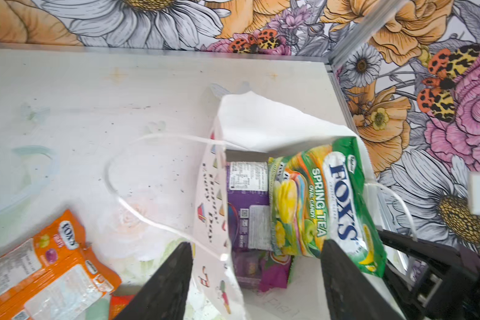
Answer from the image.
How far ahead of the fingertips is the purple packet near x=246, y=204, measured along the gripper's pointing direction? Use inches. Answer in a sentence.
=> Along the tool axis, the purple packet near x=246, y=204 sits beyond the tool tip by 6.3 inches.
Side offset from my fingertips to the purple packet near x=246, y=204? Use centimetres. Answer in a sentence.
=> Measured sideways from the fingers, the position of the purple packet near x=246, y=204 is 1.4 centimetres to the left.
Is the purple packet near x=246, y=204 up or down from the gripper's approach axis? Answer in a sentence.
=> To aim directly at the purple packet near x=246, y=204, the end effector must shift, in its own frame, down.
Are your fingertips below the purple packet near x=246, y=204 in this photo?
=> Yes.
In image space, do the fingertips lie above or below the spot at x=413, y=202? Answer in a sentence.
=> The fingertips appear below the spot at x=413, y=202 in the image.
